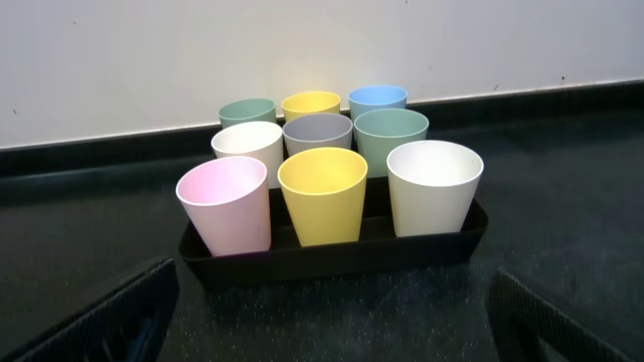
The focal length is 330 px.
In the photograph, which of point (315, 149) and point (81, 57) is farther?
point (81, 57)

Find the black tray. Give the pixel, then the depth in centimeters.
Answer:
(332, 260), 27.1 centimeters

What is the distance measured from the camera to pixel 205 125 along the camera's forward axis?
1.608 ft

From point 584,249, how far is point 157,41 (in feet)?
1.74

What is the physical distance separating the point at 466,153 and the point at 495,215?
0.10 metres

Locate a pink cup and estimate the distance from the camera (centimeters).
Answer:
(226, 205), 24.7 centimeters

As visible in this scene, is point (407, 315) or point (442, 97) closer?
point (407, 315)

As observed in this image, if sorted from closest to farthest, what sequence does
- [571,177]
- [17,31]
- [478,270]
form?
[478,270] → [571,177] → [17,31]

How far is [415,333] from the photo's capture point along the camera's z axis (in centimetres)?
23.5

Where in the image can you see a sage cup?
(249,112)

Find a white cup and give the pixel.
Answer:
(249, 147)

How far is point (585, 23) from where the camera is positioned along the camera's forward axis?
0.45 metres

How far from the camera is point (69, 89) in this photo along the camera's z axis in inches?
18.03

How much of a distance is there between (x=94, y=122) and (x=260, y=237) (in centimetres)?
36.9

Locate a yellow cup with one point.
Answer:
(310, 105)

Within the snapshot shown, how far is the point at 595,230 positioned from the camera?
0.30 meters

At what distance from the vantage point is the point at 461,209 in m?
0.26

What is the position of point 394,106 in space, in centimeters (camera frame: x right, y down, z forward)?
(9.6, -9.1, 39.2)

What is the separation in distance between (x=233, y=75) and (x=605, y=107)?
22.19 inches

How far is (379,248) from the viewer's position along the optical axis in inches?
10.41

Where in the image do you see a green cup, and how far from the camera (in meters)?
(391,138), 0.308 meters

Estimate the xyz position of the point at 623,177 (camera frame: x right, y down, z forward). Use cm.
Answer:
(34.9, -0.5, 36.6)

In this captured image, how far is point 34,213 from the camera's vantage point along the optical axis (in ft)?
1.38
